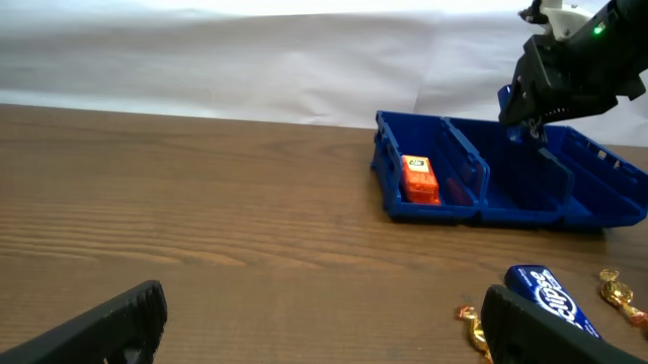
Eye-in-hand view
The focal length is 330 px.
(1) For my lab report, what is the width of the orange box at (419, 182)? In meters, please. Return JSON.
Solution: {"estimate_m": 0.040}
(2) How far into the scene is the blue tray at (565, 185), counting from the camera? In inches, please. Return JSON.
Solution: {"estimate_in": 14.5}
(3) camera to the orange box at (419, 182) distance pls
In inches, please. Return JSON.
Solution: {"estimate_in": 15.5}
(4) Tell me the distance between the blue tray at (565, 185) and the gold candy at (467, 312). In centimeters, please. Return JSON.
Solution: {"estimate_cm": 20.3}
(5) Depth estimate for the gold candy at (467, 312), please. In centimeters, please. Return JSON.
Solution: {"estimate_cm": 28.8}
